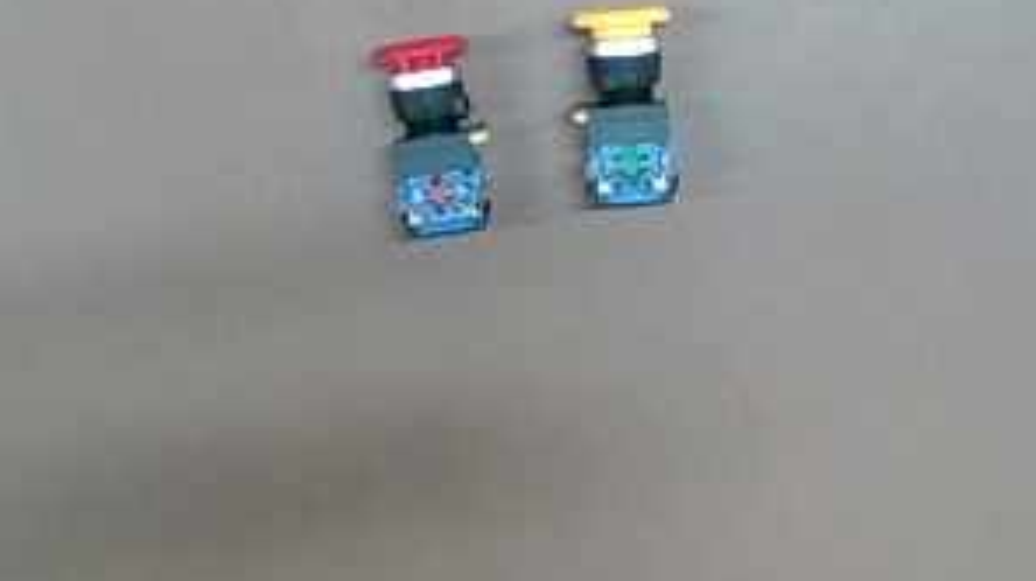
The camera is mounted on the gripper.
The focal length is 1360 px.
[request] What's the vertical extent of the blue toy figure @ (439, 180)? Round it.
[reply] It stands 3 centimetres high.
